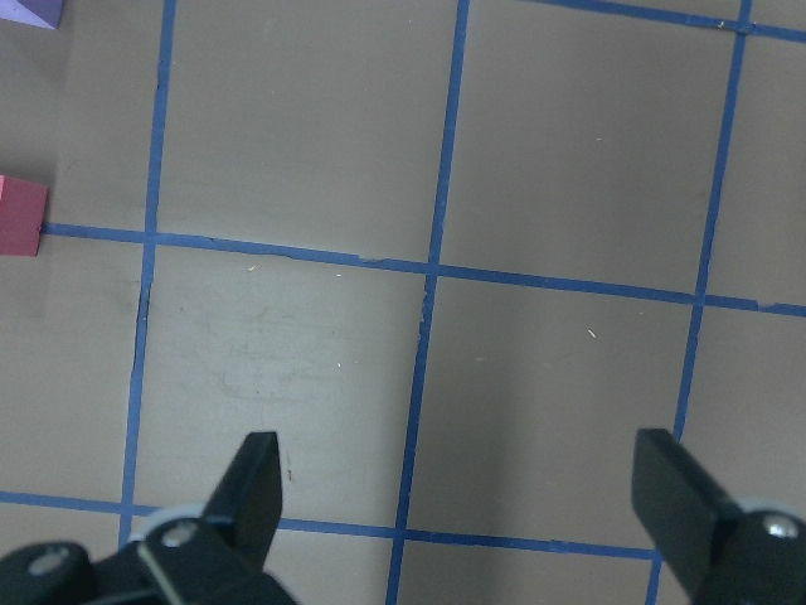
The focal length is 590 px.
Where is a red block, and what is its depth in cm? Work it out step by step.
Pixel: (23, 198)
Endpoints: (23, 180), (23, 255)
Apparent size = 255 − 180 = 75 px
Actual size ≈ 6.0 cm
Depth = focal length × actual size / apparent size = 590 × 6.0 / 75 = 47.2 cm
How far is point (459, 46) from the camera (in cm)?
49.5
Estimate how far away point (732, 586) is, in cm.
7.8
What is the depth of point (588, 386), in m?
0.524
